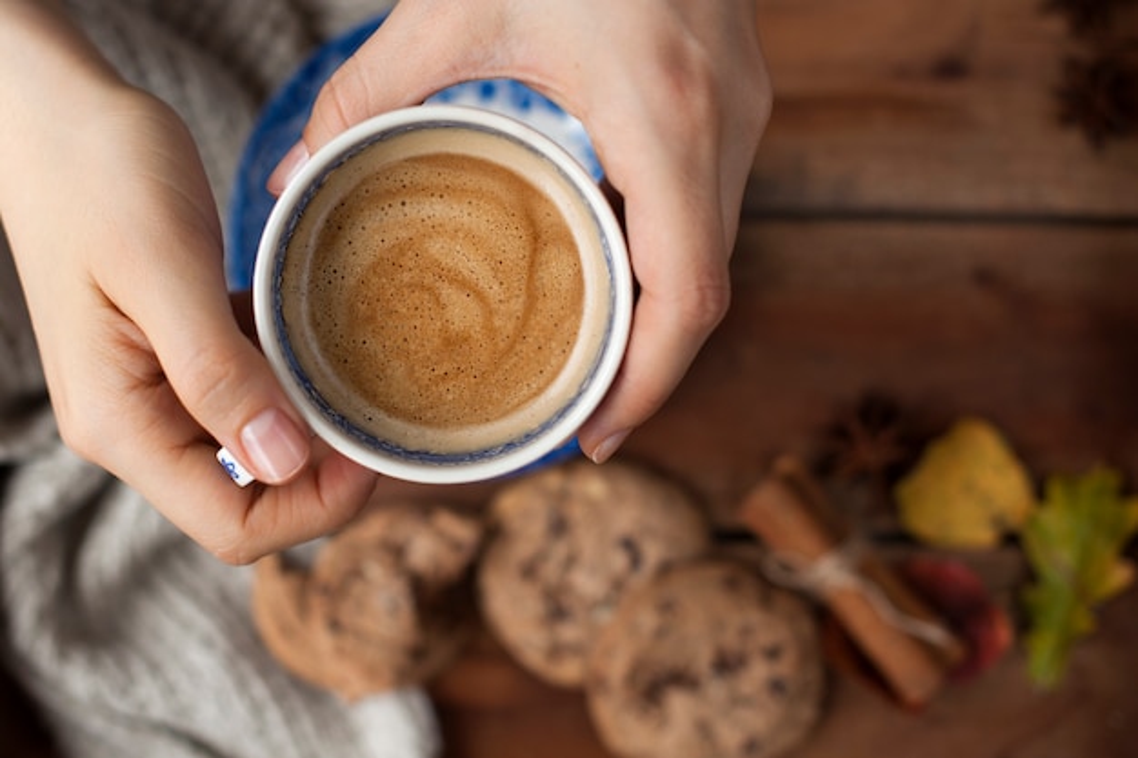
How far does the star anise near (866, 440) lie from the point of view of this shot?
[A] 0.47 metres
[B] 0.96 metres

A

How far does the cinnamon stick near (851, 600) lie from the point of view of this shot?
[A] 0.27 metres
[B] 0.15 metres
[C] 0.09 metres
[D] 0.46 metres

D

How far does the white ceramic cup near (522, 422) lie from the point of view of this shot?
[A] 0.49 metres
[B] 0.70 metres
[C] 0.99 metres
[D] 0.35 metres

D

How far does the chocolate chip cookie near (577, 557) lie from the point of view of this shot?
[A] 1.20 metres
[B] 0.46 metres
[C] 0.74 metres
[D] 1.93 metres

B

